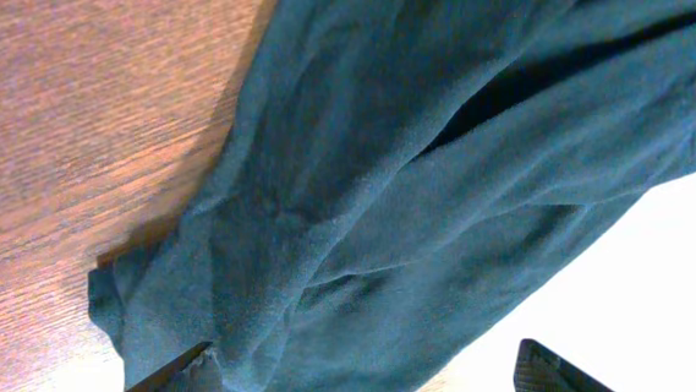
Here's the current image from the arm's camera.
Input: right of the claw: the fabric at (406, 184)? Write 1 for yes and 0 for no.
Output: 1
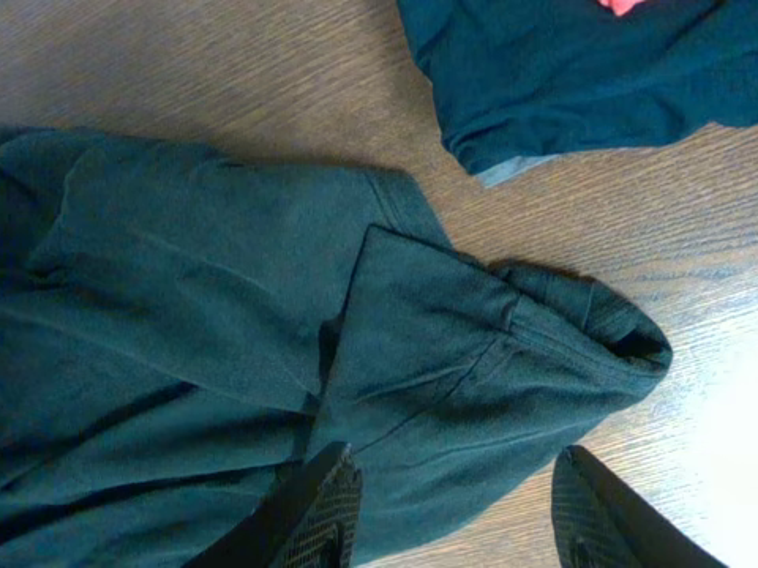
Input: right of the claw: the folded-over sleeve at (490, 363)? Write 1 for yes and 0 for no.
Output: 1
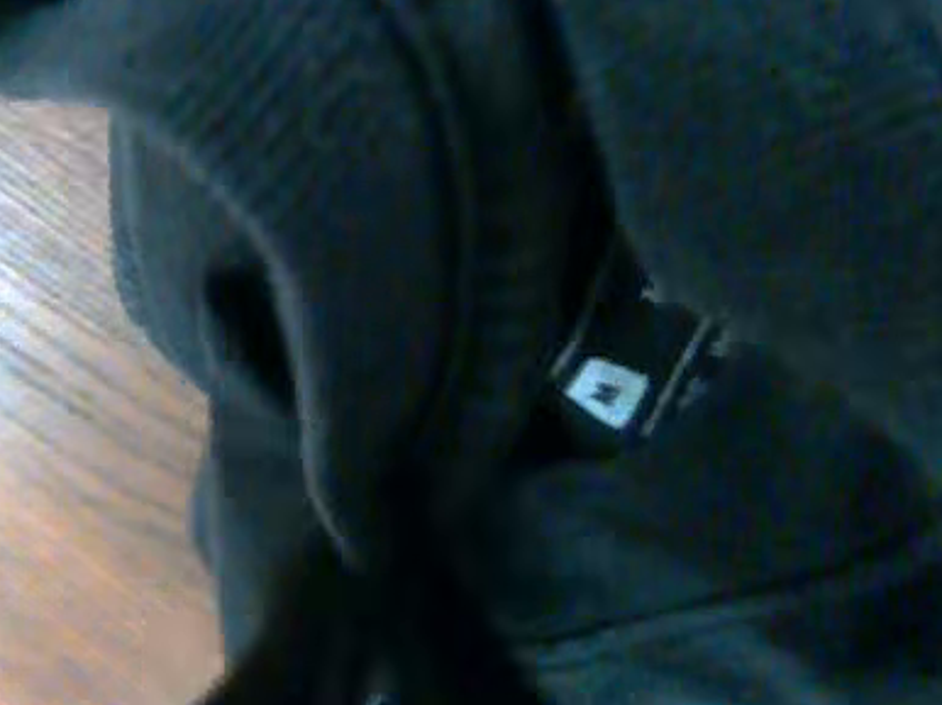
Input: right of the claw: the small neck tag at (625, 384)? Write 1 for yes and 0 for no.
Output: 1
